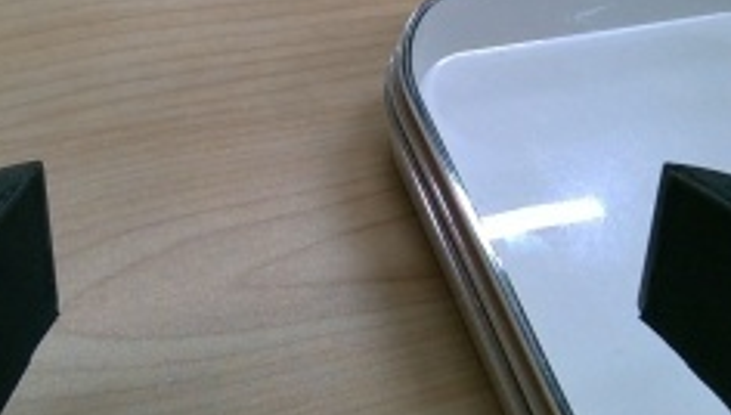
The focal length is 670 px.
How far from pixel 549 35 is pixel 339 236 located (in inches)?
3.58

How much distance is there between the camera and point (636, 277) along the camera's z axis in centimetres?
17.2

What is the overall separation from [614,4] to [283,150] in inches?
4.20

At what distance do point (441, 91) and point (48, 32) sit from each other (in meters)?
0.104

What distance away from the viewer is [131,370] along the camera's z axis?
0.428 ft

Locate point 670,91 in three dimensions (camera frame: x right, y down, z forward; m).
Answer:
(0.087, -0.034, 0.202)

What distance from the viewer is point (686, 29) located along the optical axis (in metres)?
0.215

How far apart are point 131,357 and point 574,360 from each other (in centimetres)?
9.6

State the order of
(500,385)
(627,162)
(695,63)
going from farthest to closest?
(695,63)
(627,162)
(500,385)

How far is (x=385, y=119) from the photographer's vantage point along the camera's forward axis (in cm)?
17.7

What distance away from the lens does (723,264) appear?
88 millimetres

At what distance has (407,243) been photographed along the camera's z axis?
16.2 cm

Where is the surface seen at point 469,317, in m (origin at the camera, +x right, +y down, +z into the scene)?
(0.021, 0.023, 0.145)

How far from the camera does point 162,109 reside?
15.8cm

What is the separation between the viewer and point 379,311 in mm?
152

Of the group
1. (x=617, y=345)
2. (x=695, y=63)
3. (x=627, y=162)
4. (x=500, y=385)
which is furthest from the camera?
(x=695, y=63)

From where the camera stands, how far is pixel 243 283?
14.5 centimetres

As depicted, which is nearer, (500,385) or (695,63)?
(500,385)

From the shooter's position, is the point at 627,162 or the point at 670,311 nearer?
the point at 670,311

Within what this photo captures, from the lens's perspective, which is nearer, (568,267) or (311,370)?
(311,370)

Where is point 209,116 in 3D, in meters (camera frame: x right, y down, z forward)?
(-0.039, -0.023, 0.161)

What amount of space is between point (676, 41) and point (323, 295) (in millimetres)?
139
